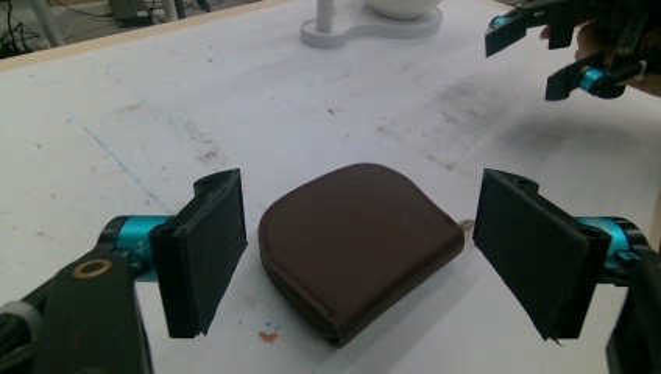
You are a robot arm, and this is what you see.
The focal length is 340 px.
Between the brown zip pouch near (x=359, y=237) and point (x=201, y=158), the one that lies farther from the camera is point (x=201, y=158).
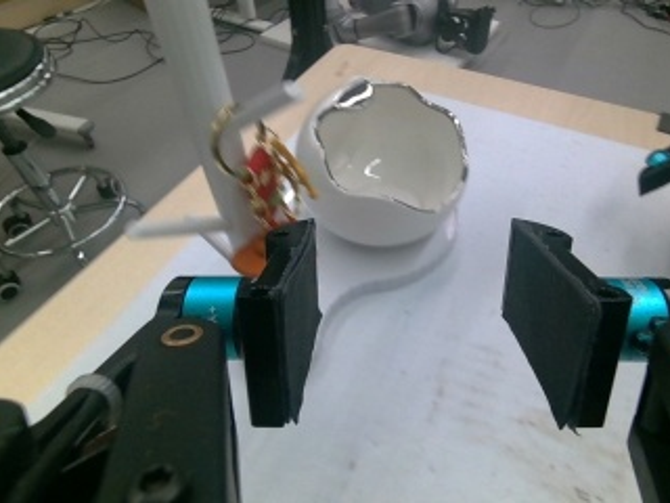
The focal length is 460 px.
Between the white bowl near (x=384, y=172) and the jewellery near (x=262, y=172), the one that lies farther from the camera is the white bowl.
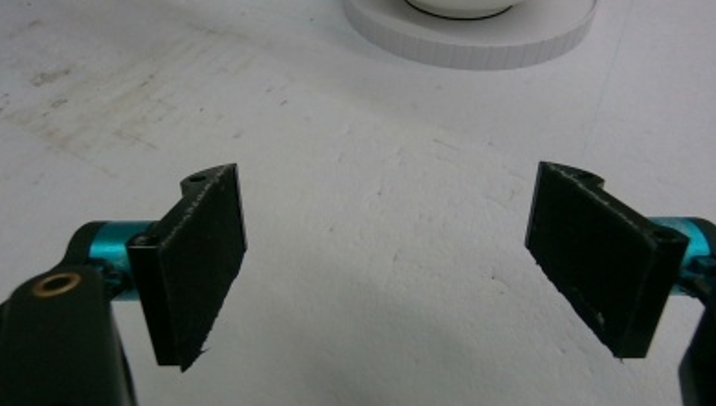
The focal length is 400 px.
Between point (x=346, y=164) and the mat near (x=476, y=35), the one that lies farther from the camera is the mat near (x=476, y=35).
